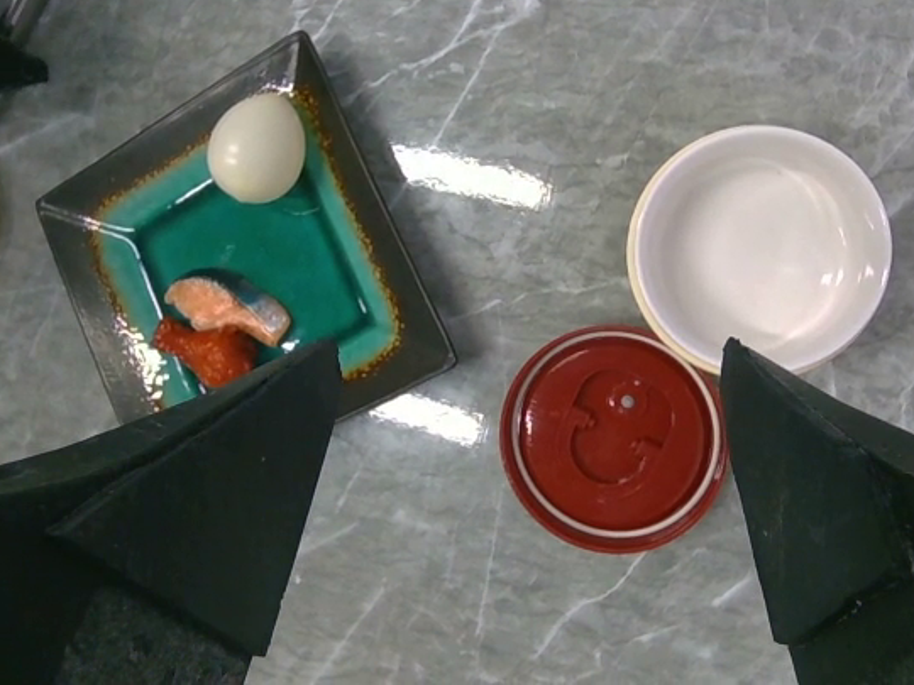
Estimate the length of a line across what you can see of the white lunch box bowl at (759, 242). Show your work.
Actual size ≈ 11.4 cm
Opposite edges: (626, 252), (892, 247)
Apparent size = √((892 - 626)² + (252 - 247)²) = 266 px
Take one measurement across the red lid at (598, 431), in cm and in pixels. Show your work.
Actual size ≈ 12.0 cm
Opposite edges: (522, 367), (701, 517)
Apparent size = √((701 - 522)² + (517 - 367)²) = 234 px
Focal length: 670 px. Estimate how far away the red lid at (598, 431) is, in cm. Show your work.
Distance = focal length · actual size / apparent size = 670 · 12.0 / 234 = 34.4 cm
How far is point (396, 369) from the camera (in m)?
0.357
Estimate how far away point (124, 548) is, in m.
0.076
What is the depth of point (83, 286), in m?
0.399
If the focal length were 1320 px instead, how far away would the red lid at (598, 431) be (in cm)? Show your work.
Distance = focal length · actual size / apparent size = 1320 · 12.0 / 234 = 67.7 cm
